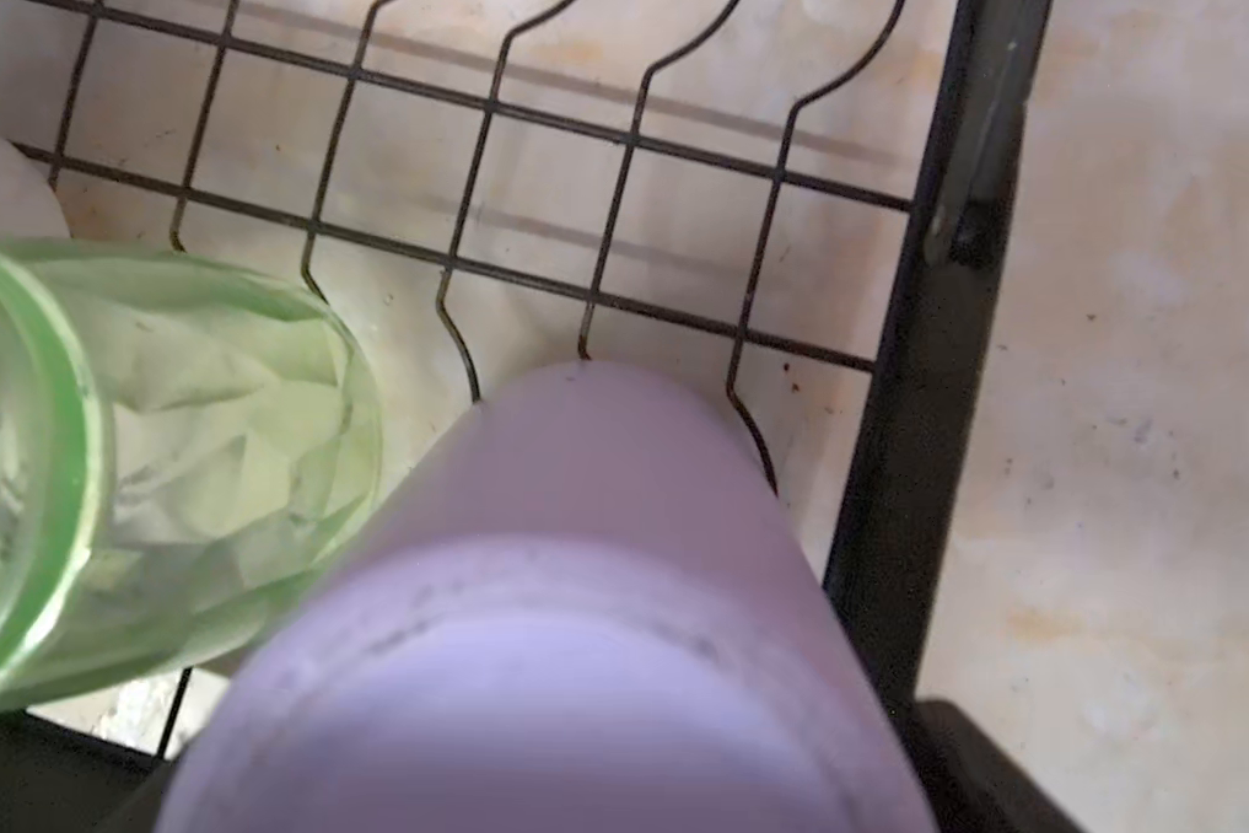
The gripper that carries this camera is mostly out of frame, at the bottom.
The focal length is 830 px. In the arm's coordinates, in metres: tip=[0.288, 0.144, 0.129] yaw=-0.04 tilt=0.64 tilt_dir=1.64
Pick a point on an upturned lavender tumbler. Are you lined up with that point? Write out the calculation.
Upturned lavender tumbler: pixel (561, 737)
Spot straight below the gripper: (608, 626)
Gap right in the image ≈ 0.001 m
Gap up in the image ≈ 0.015 m (measured in the arm's xy plane; from this camera angle, the point appears below the landing spot)
Image right, in the arm's axes = (cos(yaw), sin(yaw)) = (cos(-0.04), sin(-0.04)) = (0.999, -0.040)
Image up, in the arm's axes = (-sin(yaw), cos(yaw)) = (0.040, 0.999)
Move = gap right · image right + gap up · image up = 0.001 · (0.999, -0.040) + 0.015 · (0.040, 0.999) = (0.002, 0.015) m
Target = tip + move = (0.288, 0.144) + (0.002, 0.015) = (0.290, 0.159) m
Length of the move = √(0.002² + 0.015²) = 0.015 m
Lined up (within 0.02 m)? 0.015 < 0.02, so yes
